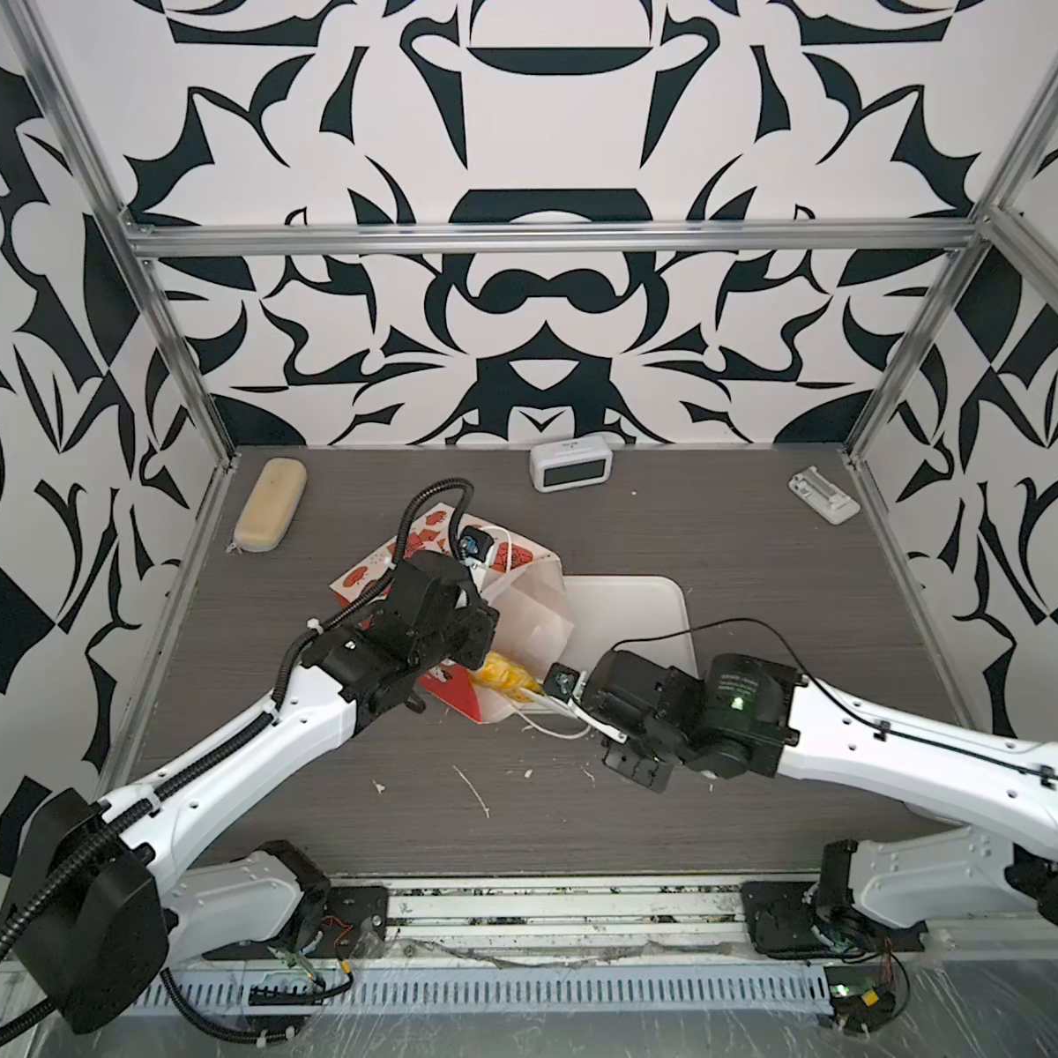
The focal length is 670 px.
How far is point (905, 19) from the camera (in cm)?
76.4
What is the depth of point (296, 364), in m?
1.140
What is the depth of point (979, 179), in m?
0.906
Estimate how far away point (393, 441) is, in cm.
126.1
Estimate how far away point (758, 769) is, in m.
0.505
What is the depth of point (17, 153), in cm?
77.5
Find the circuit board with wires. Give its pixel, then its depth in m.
(864, 997), 0.710 m
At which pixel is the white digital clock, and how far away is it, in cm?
(565, 465), 111.7 cm
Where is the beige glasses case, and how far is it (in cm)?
(267, 511), 110.3 cm
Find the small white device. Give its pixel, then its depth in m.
(815, 488), 1.162 m
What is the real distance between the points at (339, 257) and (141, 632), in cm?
64.0
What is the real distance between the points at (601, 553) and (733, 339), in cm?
42.1
